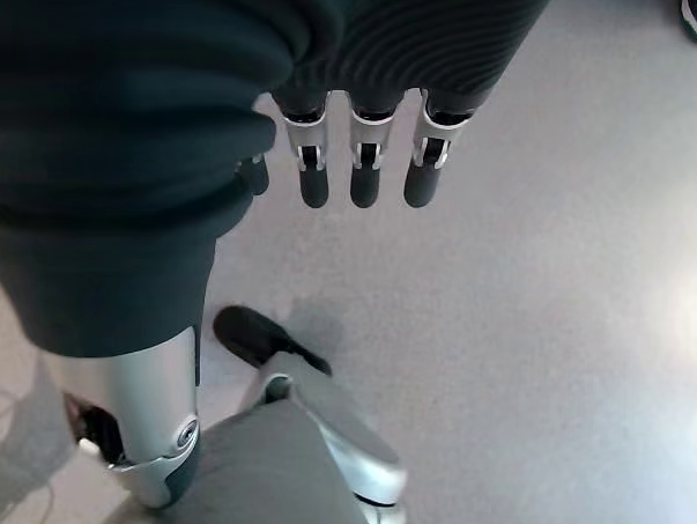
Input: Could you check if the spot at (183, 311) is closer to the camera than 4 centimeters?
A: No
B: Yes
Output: A
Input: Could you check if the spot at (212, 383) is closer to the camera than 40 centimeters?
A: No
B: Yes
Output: A
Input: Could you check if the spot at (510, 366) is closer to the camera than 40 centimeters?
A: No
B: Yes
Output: A
